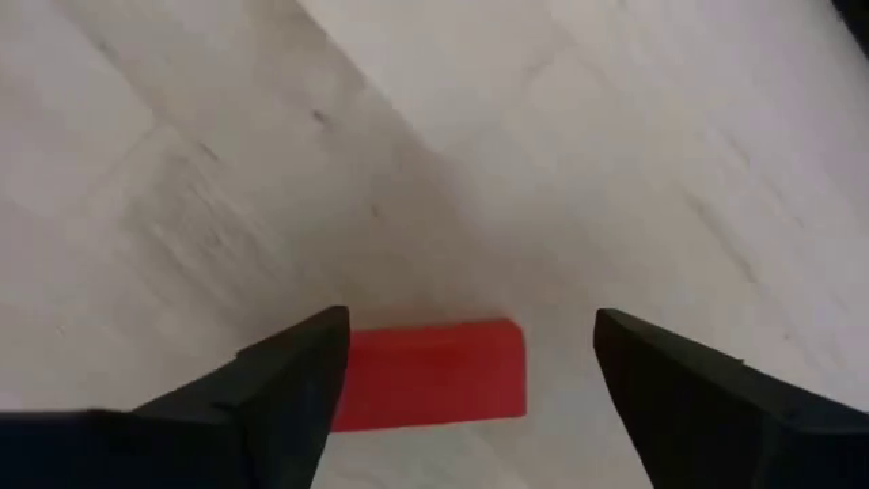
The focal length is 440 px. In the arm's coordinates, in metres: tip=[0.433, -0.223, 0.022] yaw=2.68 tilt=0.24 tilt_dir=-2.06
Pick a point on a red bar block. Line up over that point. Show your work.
Red bar block: at (432, 374)
Spot straight below the gripper: (471, 299)
Error right in the picture ≈ -0.011 m
Error up in the picture ≈ -0.017 m
Picture right, in the arm's axes = (cos(yaw), sin(yaw)) = (cos(2.68), sin(2.68)) = (-0.895, 0.445)
Picture up, in the arm's axes = (-sin(yaw), cos(yaw)) = (-0.445, -0.895)
Move = error right * picture right + error up * picture up = -0.011 * (-0.895, 0.445) + (-0.017) * (-0.445, -0.895) = (0.017, 0.010) m
Target = tip + move = (0.433, -0.223) + (0.017, 0.010) = (0.450, -0.213) m
Distance to move = sqrt(0.017^2 + 0.010^2) = 0.01972 m
Lined up before moving (within 0.02 m)? 0.01972 < 0.02, so yes
